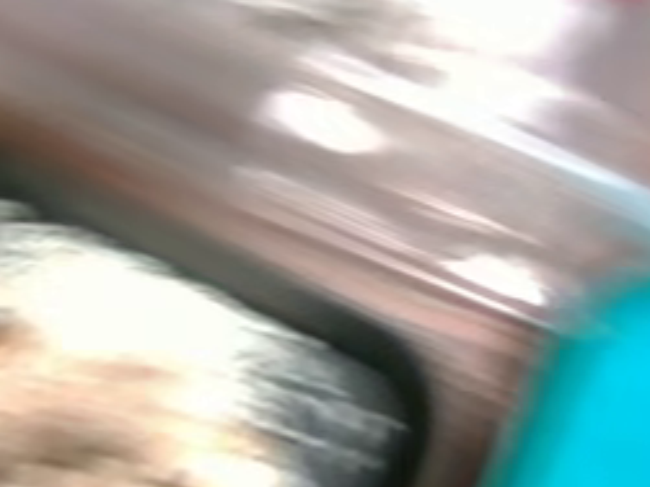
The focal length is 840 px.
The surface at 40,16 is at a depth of 23.4 centimeters.
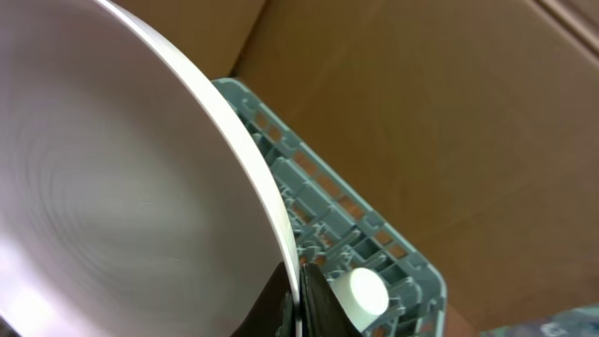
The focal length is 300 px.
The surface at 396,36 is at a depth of 50.7 centimeters.
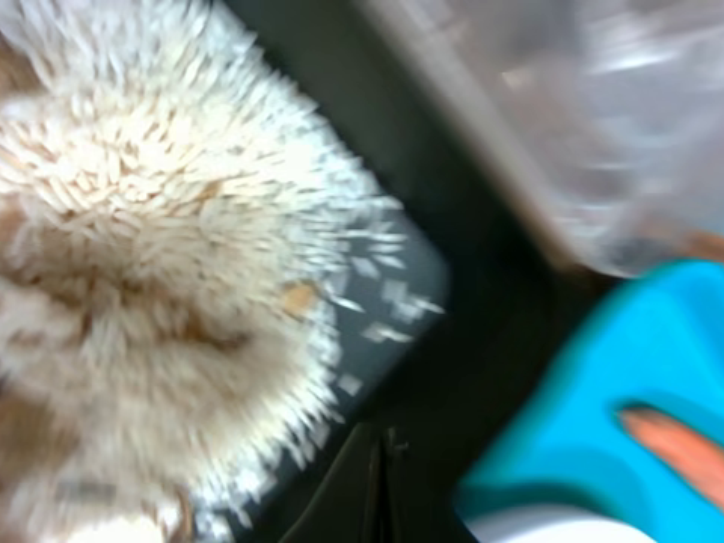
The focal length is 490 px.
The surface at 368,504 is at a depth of 6.4 centimeters.
